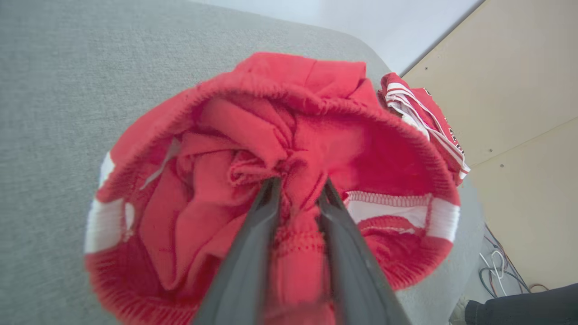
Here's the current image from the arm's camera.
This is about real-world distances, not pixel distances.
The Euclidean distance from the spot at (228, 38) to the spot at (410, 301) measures 14.4 in.
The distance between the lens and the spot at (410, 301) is 9.0 in.
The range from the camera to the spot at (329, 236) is 3.0 in.
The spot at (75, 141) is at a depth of 4.8 in.
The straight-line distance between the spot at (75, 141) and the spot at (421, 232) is 8.0 in.
